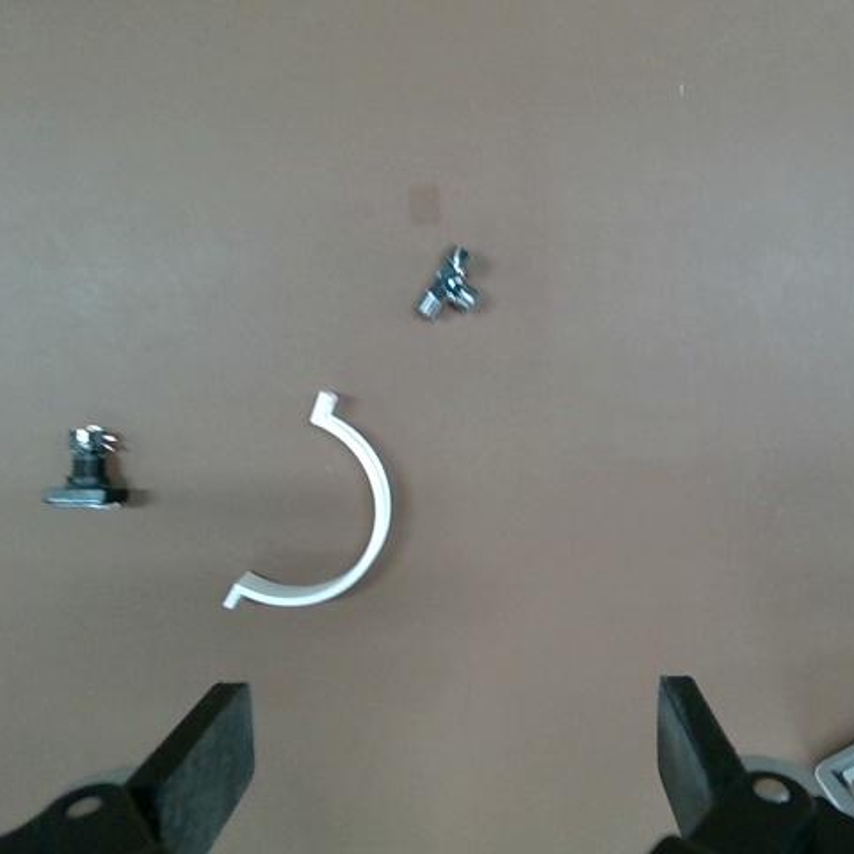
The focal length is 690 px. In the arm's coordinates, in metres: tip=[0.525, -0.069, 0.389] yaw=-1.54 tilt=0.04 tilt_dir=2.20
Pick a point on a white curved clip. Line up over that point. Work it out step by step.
White curved clip: pixel (381, 507)
Spot straight below the gripper: (507, 456)
Error right in the picture ≈ -0.100 m
Error up in the picture ≈ -0.038 m
Picture right, in the arm's axes = (cos(yaw), sin(yaw)) = (cos(-1.54), sin(-1.54)) = (0.031, -1.000)
Picture up, in the arm's axes = (-sin(yaw), cos(yaw)) = (1.000, 0.031)
Move = error right · picture right + error up · picture up = -0.100 · (0.031, -1.000) + (-0.038) · (1.000, 0.031) = (-0.041, 0.099) m
Goal = tip + move = (0.525, -0.069) + (-0.041, 0.099) = (0.484, 0.030) m
Distance to move = √((-0.041)² + 0.099²) = 0.107 m
Lined up before moving (within 0.02 m)? 0.107 ≥ 0.02, so no
